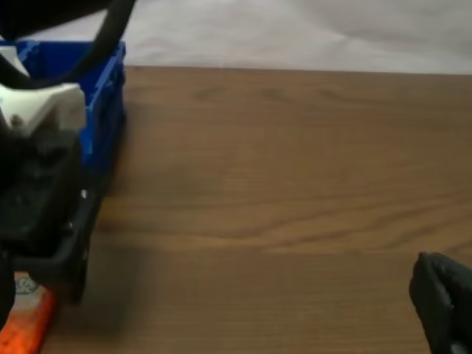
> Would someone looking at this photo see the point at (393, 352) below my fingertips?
Yes.
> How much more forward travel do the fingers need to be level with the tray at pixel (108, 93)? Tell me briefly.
Something like 28.3 centimetres.
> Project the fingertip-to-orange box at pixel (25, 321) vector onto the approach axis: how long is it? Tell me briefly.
The orange box at pixel (25, 321): 8.9 centimetres.
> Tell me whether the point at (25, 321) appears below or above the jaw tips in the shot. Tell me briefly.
In the shot, the point at (25, 321) is below the jaw tips.
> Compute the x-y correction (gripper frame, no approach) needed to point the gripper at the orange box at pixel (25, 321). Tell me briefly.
Approximately 11.3 centimetres left and 14.7 centimetres down.
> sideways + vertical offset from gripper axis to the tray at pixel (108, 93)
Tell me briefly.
Move 10.5 centimetres left and 9.0 centimetres down.
